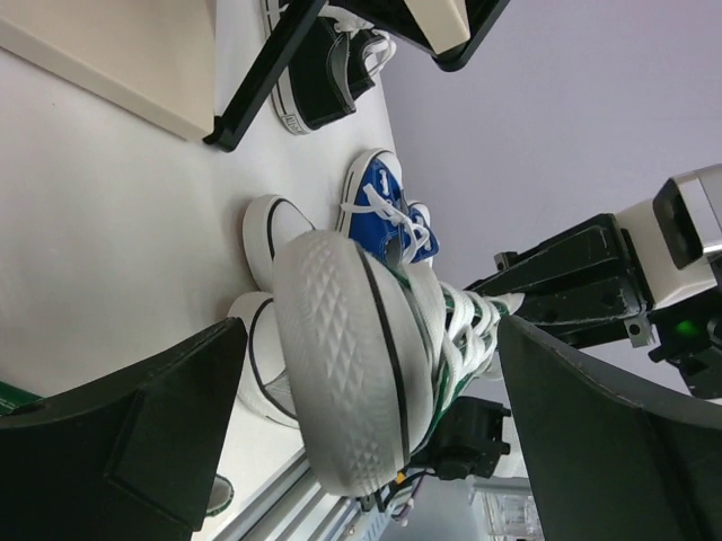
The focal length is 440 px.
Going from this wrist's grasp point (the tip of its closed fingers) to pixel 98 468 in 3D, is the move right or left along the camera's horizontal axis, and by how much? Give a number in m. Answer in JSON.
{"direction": "left", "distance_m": 0.044}

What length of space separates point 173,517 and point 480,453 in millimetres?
447

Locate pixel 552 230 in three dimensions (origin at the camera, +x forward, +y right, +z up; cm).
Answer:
(73.0, 30.8, 6.8)

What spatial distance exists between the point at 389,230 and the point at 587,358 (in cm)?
44.1

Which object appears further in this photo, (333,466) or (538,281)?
(538,281)

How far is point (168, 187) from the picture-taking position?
1.098 ft

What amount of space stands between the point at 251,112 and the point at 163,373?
0.320m

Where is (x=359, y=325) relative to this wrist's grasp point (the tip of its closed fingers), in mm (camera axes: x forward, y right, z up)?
(-29, -3, 4)

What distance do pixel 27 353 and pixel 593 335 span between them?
324 millimetres

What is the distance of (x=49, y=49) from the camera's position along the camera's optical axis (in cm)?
24.8

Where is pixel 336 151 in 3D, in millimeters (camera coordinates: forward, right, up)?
(577, -39, 157)

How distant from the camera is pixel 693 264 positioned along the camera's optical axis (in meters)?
0.216

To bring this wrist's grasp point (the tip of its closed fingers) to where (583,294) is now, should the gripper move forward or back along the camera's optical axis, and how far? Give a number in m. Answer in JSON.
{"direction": "forward", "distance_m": 0.095}

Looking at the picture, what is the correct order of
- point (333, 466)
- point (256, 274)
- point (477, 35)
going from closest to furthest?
point (333, 466) < point (477, 35) < point (256, 274)

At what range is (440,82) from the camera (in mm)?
757

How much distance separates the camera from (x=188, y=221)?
0.348 m

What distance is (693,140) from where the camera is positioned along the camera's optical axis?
2.052ft

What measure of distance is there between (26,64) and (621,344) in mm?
814

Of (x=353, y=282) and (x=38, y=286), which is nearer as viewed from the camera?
(x=353, y=282)

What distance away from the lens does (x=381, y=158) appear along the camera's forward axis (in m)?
0.618

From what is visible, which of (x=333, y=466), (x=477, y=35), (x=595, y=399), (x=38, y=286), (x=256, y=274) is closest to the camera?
(x=595, y=399)

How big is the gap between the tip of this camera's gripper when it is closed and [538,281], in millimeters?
146

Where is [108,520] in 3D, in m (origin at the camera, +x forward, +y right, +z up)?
(0.075, -0.045, -0.043)

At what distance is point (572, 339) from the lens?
0.891ft

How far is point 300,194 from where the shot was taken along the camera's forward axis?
19.32 inches

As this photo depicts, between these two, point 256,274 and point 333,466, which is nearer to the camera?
point 333,466

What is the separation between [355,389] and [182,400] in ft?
0.140
